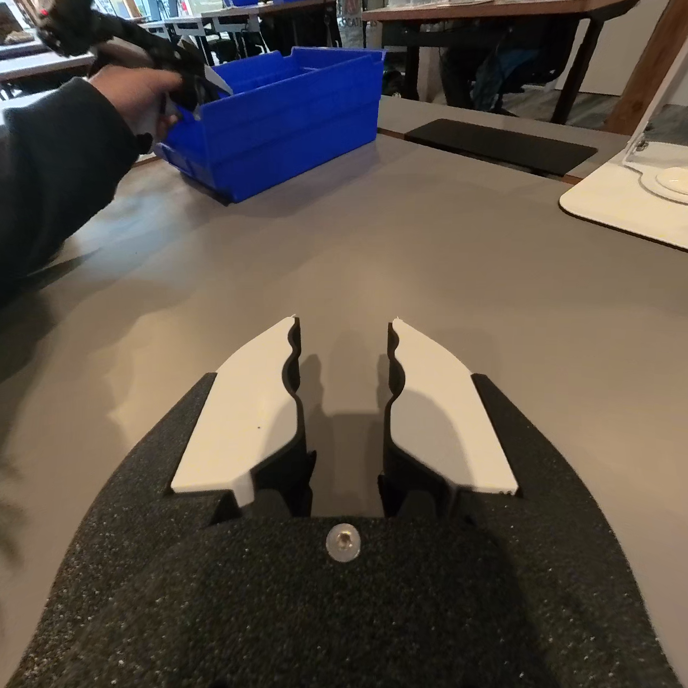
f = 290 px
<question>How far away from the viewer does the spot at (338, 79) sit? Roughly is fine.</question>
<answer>approximately 36 cm</answer>
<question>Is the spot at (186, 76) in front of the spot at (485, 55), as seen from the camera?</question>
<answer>yes</answer>
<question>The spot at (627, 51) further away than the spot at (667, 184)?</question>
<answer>yes</answer>
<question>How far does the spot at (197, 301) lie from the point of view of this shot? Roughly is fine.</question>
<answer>approximately 26 cm</answer>
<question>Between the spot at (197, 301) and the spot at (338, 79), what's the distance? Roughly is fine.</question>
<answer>approximately 33 cm</answer>
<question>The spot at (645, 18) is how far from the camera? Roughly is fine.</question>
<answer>approximately 226 cm</answer>
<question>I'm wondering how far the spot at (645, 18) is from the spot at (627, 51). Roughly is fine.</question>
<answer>approximately 18 cm</answer>
